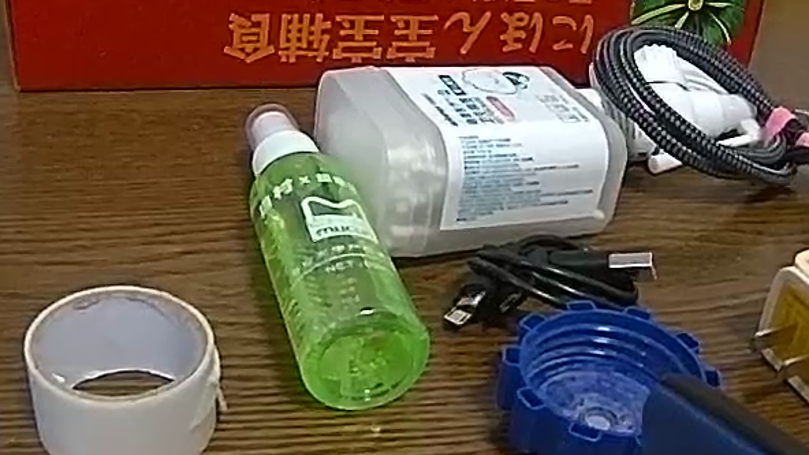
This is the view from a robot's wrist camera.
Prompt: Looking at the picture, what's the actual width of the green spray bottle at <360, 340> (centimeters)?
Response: 3.0 cm

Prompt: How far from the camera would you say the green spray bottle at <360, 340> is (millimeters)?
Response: 237 mm

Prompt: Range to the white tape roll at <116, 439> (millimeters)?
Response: 214 mm

